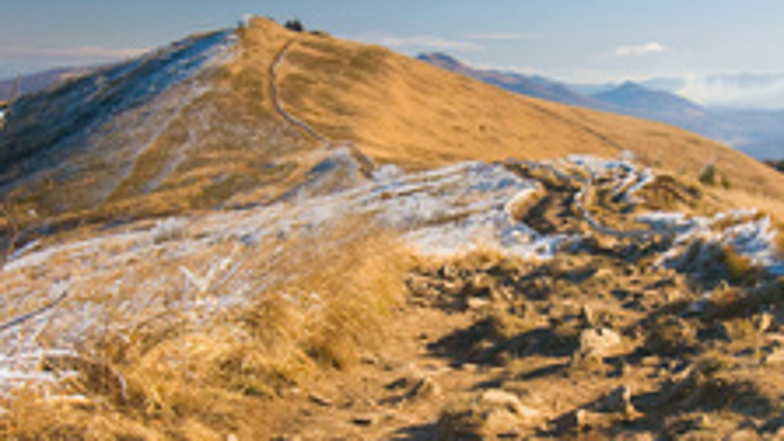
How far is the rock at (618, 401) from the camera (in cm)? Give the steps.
Edge pixels: (591, 407), (636, 408)
Physical size ≈ 35.9 cm
Apparent size = √((636 − 591)² + (408 − 407)²) = 45 px
Focal length ≈ 800 px
Depth = focal length × physical size / apparent size = 800 × 35.9 / 45 = 638.2 cm
